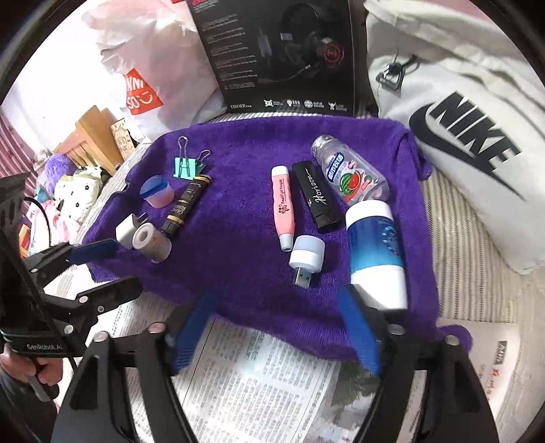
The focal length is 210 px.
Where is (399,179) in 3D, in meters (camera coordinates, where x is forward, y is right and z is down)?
(0.156, 0.107, -0.046)

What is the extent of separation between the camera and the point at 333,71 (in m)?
0.200

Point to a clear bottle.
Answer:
(351, 173)

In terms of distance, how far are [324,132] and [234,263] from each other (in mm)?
164

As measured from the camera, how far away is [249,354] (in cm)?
13.4

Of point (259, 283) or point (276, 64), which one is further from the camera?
point (276, 64)

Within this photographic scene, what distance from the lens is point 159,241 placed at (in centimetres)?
17.6

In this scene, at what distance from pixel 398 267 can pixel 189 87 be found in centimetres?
35.3

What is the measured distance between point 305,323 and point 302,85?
28.2cm

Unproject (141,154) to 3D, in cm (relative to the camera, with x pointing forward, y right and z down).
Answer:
(33.4, -27.1, -15.4)

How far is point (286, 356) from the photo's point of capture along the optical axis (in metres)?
0.129

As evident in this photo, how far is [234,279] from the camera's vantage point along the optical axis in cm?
16.2

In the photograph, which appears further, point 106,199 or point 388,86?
point 106,199

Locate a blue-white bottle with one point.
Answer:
[376,252]

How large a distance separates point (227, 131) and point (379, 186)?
19.5 centimetres

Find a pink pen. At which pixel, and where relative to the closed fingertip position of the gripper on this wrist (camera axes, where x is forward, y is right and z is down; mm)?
(283, 204), offset (45, 4, -59)

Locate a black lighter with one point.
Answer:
(316,196)

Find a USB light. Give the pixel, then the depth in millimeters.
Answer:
(305, 254), 137 millimeters

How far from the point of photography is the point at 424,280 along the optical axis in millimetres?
103

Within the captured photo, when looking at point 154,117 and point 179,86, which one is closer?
point 179,86

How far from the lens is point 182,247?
189 millimetres

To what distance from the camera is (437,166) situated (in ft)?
0.557
